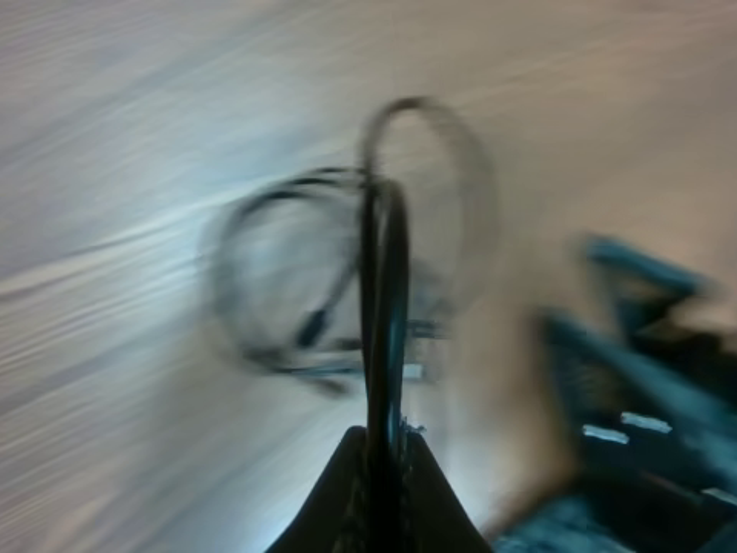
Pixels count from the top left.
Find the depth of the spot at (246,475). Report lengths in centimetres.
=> 38.9
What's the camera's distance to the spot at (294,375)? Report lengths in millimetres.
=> 398
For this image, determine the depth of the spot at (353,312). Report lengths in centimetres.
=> 41.0
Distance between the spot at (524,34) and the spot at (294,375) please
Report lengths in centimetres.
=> 36.5
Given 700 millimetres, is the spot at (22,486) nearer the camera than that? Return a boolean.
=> True
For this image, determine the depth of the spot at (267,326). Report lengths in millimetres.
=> 392
